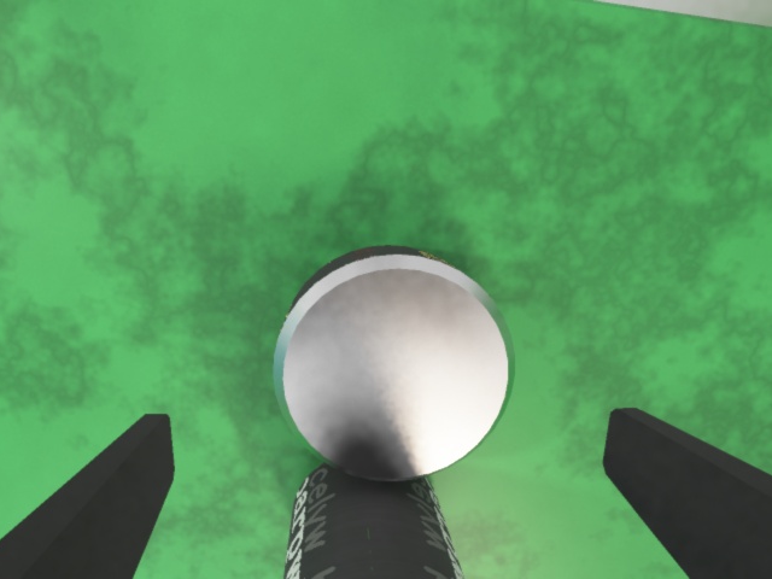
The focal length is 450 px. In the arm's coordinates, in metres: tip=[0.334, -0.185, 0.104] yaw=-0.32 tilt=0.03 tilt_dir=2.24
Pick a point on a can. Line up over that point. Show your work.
Can: at (392, 364)
Where the gripper would land: (374, 363)
Error right in the image ~ 0.007 m
Error up in the image ~ -0.001 m
Image right, in the arm's axes = (cos(yaw), sin(yaw)) = (cos(-0.32), sin(-0.32)) = (0.949, -0.315)
Image up, in the arm's axes = (-sin(yaw), cos(yaw)) = (0.315, 0.949)
Move = error right * image right + error up * image up = 0.007 * (0.949, -0.315) + (-0.001) * (0.315, 0.949) = (0.006, -0.003) m
Target = tip + move = (0.334, -0.185) + (0.006, -0.003) = (0.340, -0.188) m
Length of the move = sqrt(0.006**2 + (-0.003)**2) = 0.007 m
Lined up before moving (within 0.02 m)? 0.007 < 0.02, so yes
